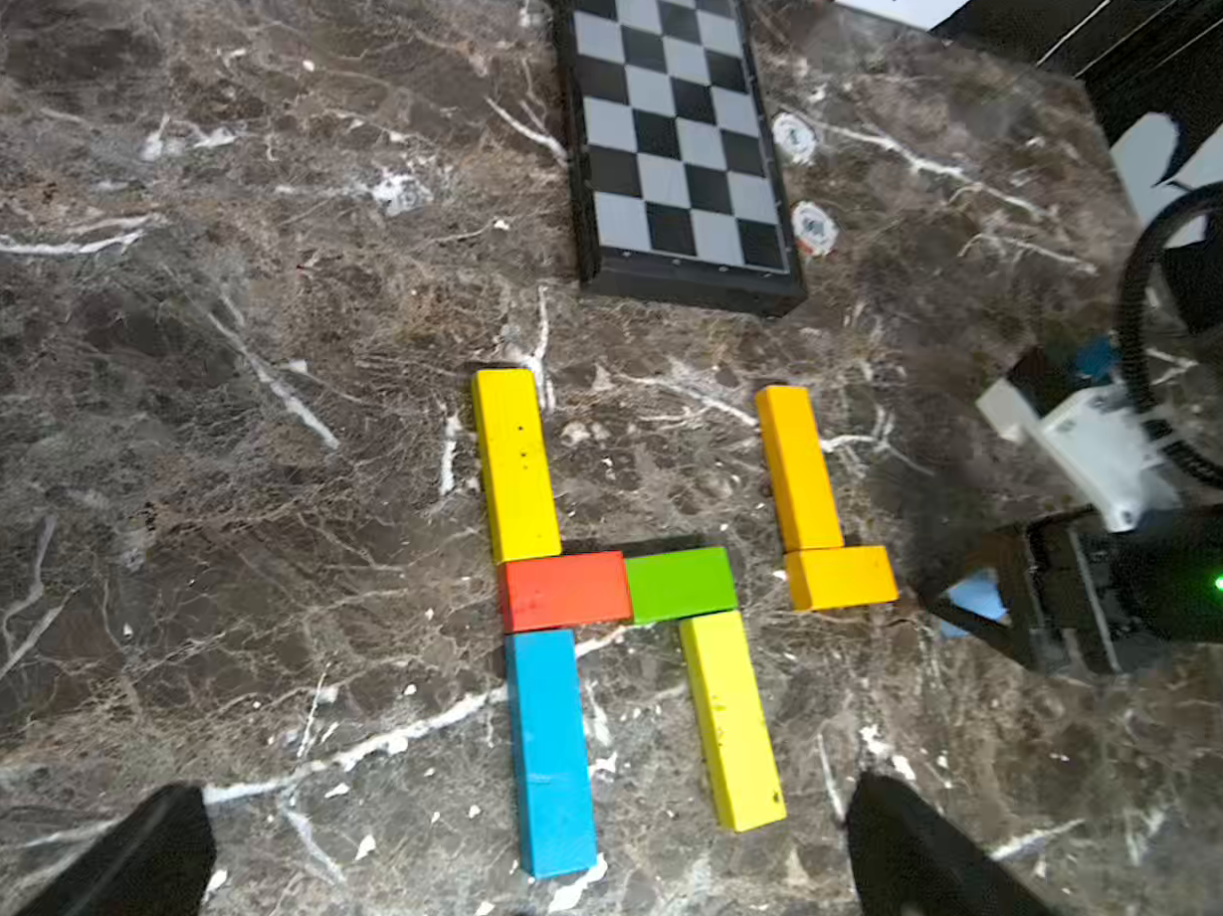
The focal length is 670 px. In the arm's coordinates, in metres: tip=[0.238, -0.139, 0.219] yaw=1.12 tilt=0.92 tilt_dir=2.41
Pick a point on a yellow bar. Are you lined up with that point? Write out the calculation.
Yellow bar: pixel (525, 531)
Spot straight below the gripper: (349, 759)
Gap right in the picture ≈ 0.070 m
Gap up in the picture ≈ 0.091 m
Picture right, in the arm's axes = (cos(yaw), sin(yaw)) = (cos(1.12), sin(1.12)) = (0.436, 0.900)
Picture up, in the arm's axes = (-sin(yaw), cos(yaw)) = (-0.900, 0.436)
Move = gap right * picture right + gap up * picture up = 0.070 * (0.436, 0.900) + 0.091 * (-0.900, 0.436) = (-0.051, 0.103) m
Goal = tip + move = (0.238, -0.139) + (-0.051, 0.103) = (0.187, -0.036) m
Distance to move = sqrt((-0.051)^2 + 0.103^2) = 0.115 m
Lined up (within 0.02 m)? 0.115 >= 0.02, so no
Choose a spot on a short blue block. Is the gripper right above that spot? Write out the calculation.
Short blue block: pixel (545, 692)
Spot straight below the gripper: (349, 759)
Gap right in the picture ≈ 0.079 m
Gap up in the picture ≈ 0.024 m
Picture right, in the arm's axes = (cos(yaw), sin(yaw)) = (cos(1.12), sin(1.12)) = (0.436, 0.900)
Picture up, in the arm's axes = (-sin(yaw), cos(yaw)) = (-0.900, 0.436)
Move = gap right * picture right + gap up * picture up = 0.079 * (0.436, 0.900) + 0.024 * (-0.900, 0.436) = (0.013, 0.082) m
Goal = tip + move = (0.238, -0.139) + (0.013, 0.082) = (0.251, -0.057) m
Distance to move = sqrt(0.013^2 + 0.082^2) = 0.083 m
Lined up (within 0.02 m)? 0.083 >= 0.02, so no
